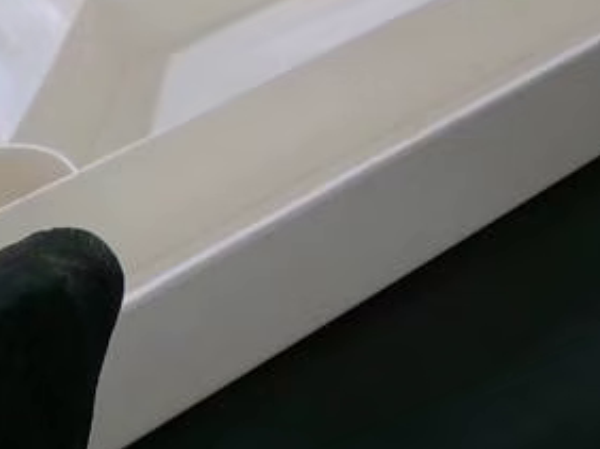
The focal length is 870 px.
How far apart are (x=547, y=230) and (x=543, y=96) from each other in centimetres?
3.2

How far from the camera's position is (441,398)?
0.172 meters

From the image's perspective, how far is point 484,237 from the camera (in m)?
0.198

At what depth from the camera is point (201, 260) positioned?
16.1 cm

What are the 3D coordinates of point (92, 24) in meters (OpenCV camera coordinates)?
(-0.068, -0.066, 0.287)

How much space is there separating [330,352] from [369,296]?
1.4 cm

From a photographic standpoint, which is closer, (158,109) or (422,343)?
(422,343)

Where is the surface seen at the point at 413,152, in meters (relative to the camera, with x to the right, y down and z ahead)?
(0.023, -0.014, 0.172)

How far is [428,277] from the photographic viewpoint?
0.636 feet

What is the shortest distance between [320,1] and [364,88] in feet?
0.379

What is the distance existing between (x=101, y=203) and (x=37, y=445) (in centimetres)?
11.6

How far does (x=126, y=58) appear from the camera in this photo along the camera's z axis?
11.91 inches

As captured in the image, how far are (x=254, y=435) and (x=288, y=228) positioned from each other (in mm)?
42

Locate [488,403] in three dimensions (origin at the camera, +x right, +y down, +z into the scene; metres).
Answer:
(0.036, 0.034, 0.168)

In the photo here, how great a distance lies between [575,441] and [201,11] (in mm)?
206

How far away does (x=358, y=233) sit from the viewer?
176mm

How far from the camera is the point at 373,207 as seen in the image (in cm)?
17.4

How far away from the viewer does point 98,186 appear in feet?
0.624

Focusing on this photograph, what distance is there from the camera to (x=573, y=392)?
16.5 centimetres
